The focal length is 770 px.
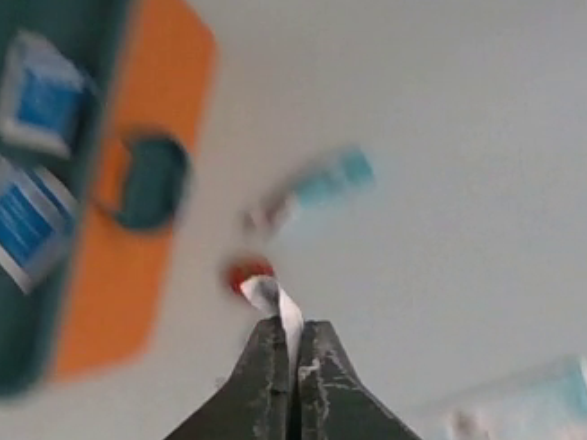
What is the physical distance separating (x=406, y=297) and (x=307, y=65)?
0.474 ft

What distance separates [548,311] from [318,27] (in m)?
0.205

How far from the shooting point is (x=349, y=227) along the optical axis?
0.437m

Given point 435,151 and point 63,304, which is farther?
point 435,151

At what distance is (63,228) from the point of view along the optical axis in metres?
0.358

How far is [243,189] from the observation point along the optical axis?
451 millimetres

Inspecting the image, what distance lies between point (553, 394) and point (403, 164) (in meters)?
0.149

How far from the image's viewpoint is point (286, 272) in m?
0.442

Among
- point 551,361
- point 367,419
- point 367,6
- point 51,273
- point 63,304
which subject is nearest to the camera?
point 367,419

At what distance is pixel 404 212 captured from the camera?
16.98 inches

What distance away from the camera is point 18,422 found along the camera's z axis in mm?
467

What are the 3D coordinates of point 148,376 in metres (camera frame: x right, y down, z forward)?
(-0.085, 0.092, 0.453)

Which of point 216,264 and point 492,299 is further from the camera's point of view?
point 216,264

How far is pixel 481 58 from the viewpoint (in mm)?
430

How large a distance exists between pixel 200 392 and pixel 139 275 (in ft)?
0.271

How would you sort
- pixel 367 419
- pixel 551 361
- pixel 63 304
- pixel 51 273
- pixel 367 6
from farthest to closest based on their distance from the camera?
pixel 367 6 → pixel 551 361 → pixel 51 273 → pixel 63 304 → pixel 367 419

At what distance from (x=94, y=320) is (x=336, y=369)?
10.84 inches

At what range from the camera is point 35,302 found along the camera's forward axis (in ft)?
1.176

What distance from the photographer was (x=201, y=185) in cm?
45.6

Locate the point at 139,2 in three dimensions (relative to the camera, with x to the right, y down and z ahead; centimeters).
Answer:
(-6.7, -9.4, 33.9)

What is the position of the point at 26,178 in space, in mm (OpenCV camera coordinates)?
(-125, -19, 364)

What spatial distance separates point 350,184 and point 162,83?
12.0 cm

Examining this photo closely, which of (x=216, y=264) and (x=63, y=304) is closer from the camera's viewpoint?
(x=63, y=304)
